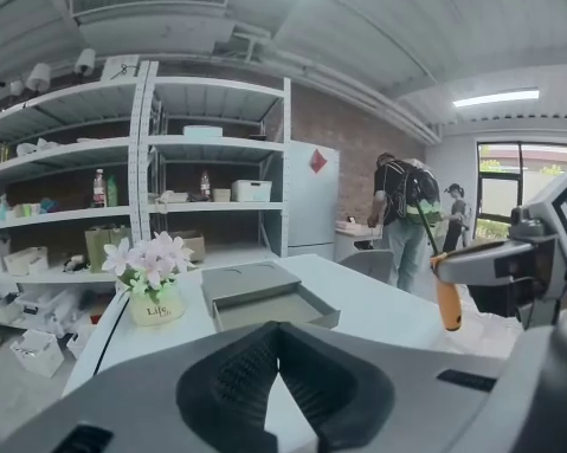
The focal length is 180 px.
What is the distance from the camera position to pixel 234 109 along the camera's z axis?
139.4 cm

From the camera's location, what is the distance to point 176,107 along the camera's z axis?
3.956ft

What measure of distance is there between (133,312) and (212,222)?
1.488m

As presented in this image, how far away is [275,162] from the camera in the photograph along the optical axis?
142.3 cm

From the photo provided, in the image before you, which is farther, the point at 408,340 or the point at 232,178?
the point at 232,178

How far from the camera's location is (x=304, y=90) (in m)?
1.970

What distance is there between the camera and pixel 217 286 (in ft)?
1.328

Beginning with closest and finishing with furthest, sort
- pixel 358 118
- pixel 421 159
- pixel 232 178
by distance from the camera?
pixel 232 178 < pixel 358 118 < pixel 421 159

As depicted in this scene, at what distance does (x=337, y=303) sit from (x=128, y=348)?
1.575ft

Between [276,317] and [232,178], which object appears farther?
[232,178]

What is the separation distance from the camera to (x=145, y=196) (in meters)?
0.896

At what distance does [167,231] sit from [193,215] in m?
0.287

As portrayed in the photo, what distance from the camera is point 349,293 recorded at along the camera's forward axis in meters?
0.485

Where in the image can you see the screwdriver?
[448, 298]

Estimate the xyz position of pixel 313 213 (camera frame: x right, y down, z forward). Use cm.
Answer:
(25.1, -11.1, 150.5)

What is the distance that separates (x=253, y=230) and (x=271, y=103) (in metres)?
1.211

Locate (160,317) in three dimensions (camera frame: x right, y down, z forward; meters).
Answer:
(-0.257, 0.190, 0.298)

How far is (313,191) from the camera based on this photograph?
4.812 feet
